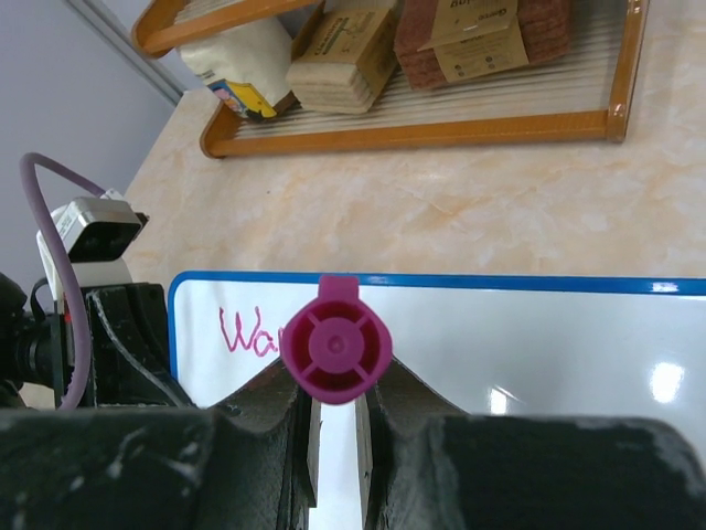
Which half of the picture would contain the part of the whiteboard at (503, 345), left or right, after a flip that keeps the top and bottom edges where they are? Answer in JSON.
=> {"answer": "left"}
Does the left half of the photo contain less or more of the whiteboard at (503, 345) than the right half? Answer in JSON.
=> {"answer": "less"}
